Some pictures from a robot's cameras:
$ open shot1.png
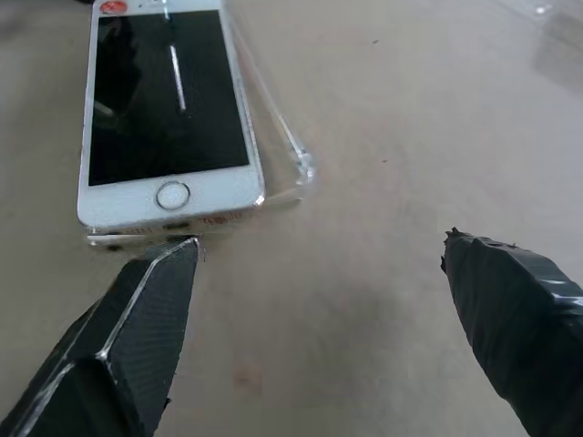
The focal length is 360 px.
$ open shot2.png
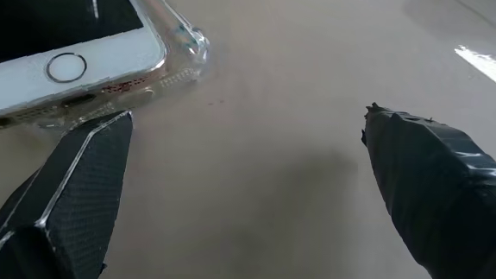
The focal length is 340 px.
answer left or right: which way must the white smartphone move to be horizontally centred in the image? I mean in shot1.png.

Right.

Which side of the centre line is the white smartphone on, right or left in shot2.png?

Left.

